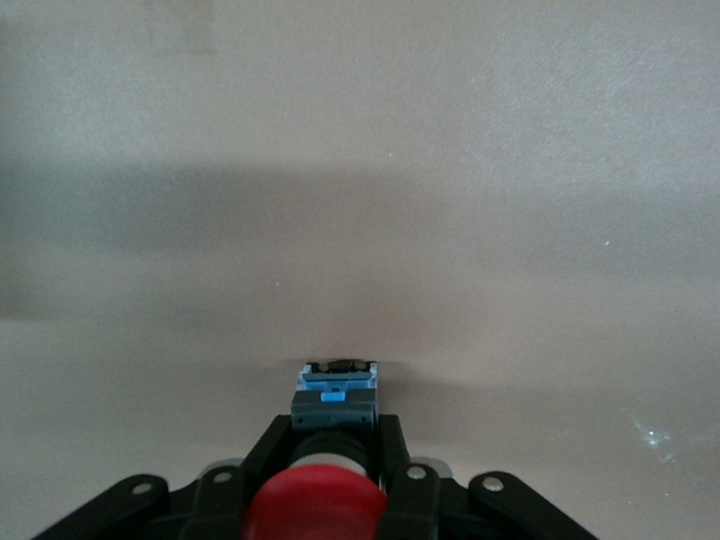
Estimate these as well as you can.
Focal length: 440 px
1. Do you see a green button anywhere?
No.
